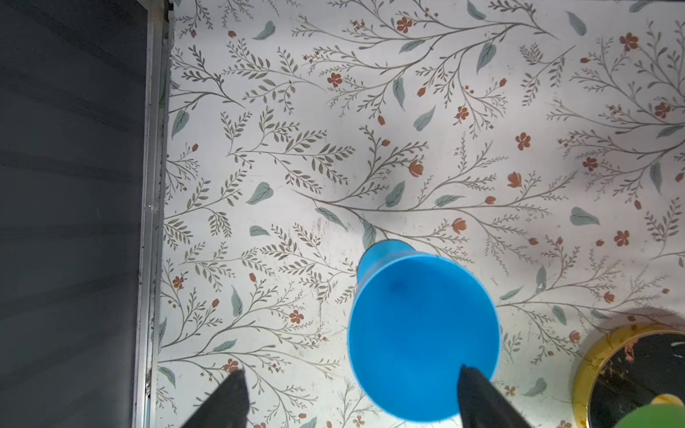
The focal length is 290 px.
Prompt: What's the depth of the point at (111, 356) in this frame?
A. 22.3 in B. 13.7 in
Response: B

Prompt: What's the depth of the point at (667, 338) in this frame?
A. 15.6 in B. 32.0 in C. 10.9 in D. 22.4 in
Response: C

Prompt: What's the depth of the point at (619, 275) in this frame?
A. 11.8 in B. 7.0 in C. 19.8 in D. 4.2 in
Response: A

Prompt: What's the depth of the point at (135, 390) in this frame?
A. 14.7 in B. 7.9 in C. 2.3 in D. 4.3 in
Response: A

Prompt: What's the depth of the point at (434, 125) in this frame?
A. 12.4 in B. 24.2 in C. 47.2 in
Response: A

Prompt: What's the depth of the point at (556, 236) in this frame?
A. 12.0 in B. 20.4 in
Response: A

